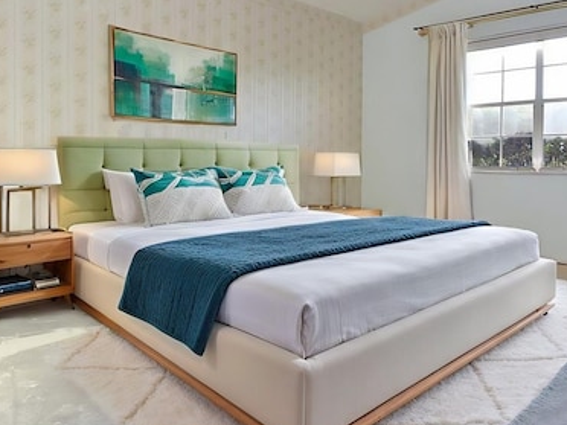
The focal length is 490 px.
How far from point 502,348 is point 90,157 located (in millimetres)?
2917

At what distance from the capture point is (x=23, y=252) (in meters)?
2.95

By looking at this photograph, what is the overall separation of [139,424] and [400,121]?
4431 millimetres

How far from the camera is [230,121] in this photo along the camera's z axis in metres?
4.47

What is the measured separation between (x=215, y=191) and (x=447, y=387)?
6.62ft

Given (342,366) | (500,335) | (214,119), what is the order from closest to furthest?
1. (342,366)
2. (500,335)
3. (214,119)

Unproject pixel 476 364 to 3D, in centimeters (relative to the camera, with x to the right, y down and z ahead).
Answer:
(93, 73, 247)

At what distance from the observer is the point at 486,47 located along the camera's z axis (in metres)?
4.79

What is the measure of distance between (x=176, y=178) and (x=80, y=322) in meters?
1.10

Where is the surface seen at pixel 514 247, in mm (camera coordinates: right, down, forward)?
(1326, 193, 2886)

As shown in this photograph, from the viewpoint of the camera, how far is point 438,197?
5125 mm

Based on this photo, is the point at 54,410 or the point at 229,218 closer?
the point at 54,410

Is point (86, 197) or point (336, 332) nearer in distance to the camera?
point (336, 332)

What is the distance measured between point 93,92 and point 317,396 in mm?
2923

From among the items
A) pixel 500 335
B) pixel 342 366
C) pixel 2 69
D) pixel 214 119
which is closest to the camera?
pixel 342 366

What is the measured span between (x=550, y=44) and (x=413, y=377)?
151 inches

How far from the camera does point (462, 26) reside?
4825mm

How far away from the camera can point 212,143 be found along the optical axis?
421 centimetres

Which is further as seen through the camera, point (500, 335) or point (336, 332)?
point (500, 335)

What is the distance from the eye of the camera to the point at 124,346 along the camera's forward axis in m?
2.63

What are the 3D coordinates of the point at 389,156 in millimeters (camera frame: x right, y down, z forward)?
(1209, -659, 5624)

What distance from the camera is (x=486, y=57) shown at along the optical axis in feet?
16.1

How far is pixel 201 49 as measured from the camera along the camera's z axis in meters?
4.17
